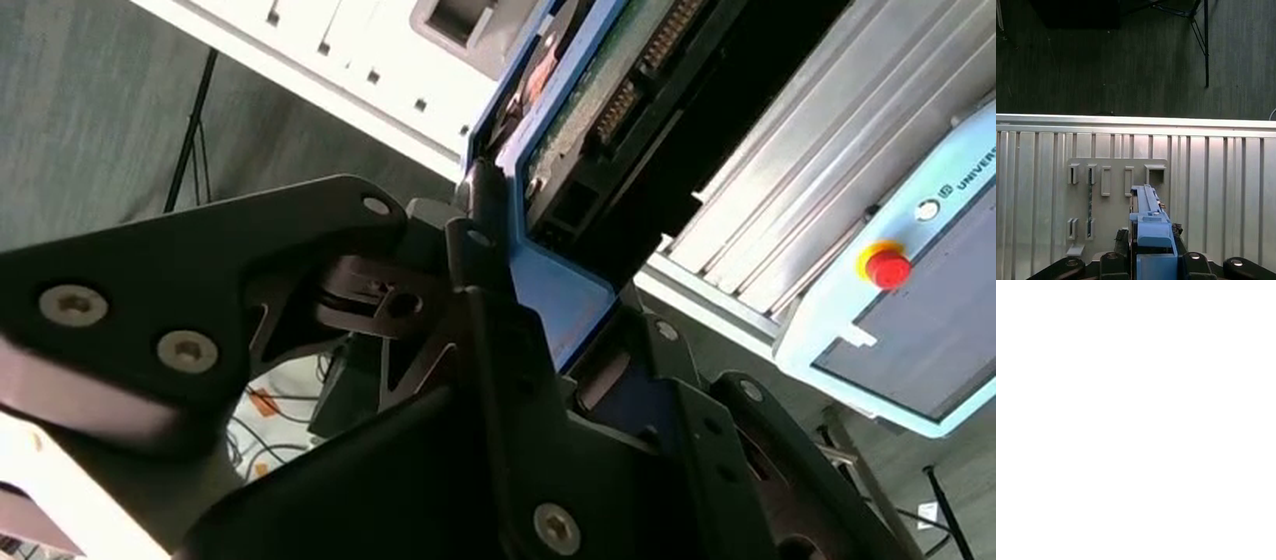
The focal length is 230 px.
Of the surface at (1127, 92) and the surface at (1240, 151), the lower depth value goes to the surface at (1240, 151).
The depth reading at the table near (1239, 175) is 0.49 m.
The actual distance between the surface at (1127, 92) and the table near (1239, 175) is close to 0.93 m.
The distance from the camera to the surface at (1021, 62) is 1.30 m.
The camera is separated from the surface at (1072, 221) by 0.45 m.
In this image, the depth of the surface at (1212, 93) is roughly 1.32 m.
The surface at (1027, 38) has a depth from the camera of 1.31 m.
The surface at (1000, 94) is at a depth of 1.29 m.
